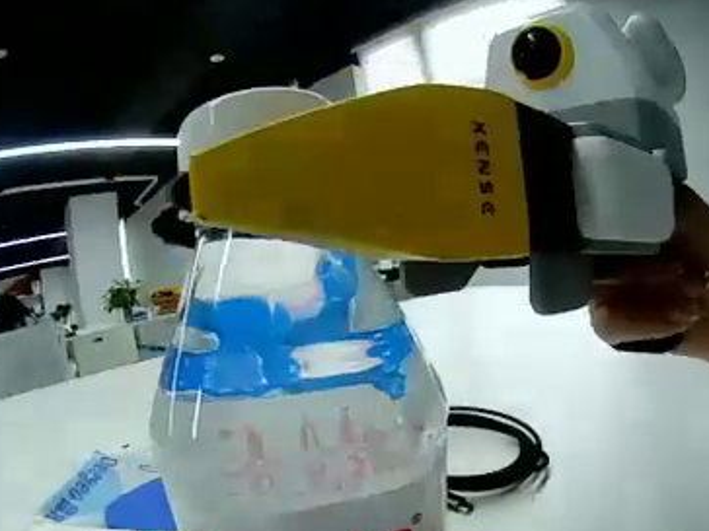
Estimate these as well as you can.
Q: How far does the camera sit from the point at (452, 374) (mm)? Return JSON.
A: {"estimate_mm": 508}
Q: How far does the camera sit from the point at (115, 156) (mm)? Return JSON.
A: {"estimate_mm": 4466}
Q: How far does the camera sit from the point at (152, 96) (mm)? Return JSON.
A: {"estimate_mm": 3495}
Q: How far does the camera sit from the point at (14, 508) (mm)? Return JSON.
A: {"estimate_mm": 218}
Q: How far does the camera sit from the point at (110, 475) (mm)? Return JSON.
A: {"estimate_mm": 242}
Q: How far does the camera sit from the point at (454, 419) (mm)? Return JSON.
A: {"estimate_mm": 338}
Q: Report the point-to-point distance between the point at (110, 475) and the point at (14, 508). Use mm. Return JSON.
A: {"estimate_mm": 120}
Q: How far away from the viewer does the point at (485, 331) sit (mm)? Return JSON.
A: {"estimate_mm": 760}
